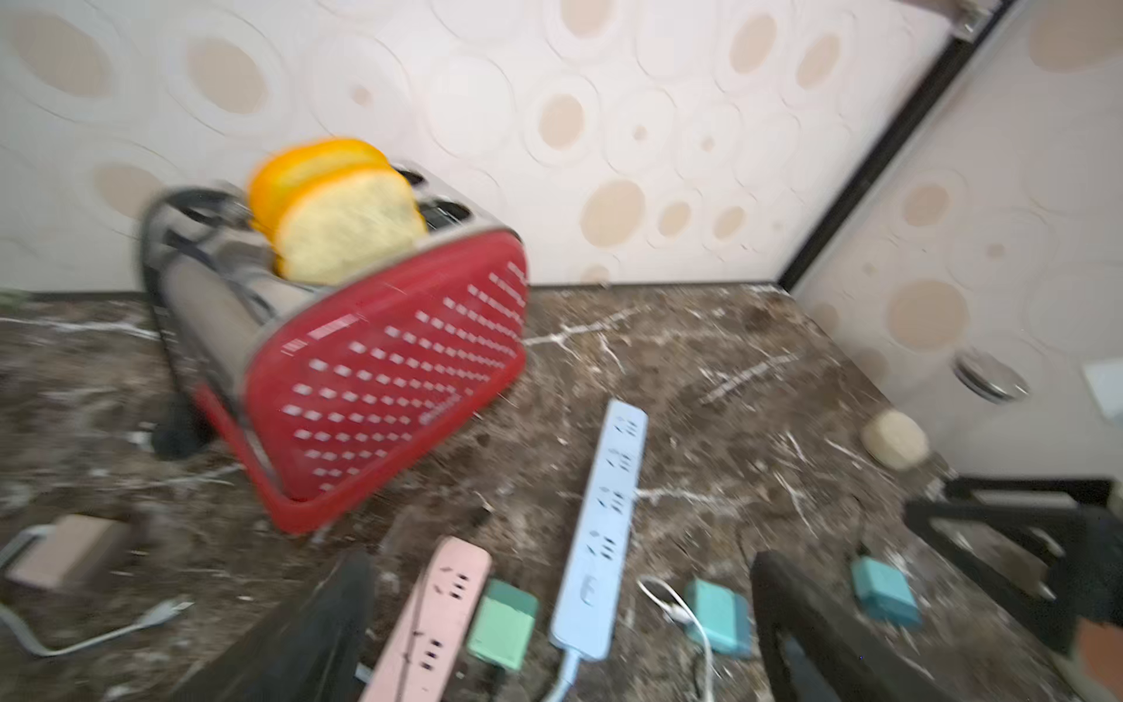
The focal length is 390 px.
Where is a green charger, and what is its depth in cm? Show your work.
Pixel: (500, 632)
Edges: (475, 615), (531, 634)
Span in the image = √((531 - 475)² + (634 - 615)²) = 59 px
True span ≈ 4.3 cm
Depth = focal length × true span / span in the image = 390 × 4.3 / 59 = 28.4 cm
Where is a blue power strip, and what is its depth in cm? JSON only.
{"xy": [582, 622], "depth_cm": 30.1}
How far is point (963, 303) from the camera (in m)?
0.573
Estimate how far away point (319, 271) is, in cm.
25.8
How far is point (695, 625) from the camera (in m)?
0.328
